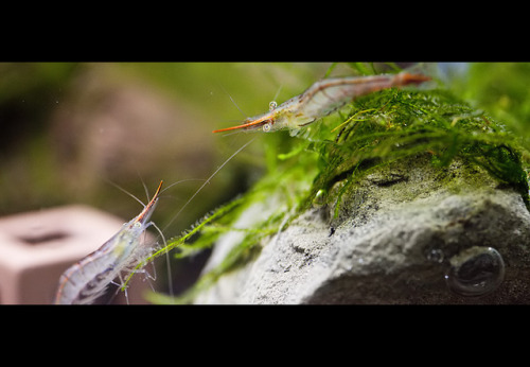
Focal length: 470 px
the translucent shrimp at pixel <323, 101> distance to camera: 6.8 centimetres.
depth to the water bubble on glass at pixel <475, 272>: 6.0 centimetres.
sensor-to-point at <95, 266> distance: 7.0 centimetres.
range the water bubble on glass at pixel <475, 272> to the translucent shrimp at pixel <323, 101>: 3.1 centimetres.
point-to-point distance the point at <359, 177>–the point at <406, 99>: 1.6 centimetres.
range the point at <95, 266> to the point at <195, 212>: 1.7 centimetres.
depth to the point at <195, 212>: 7.6 centimetres.
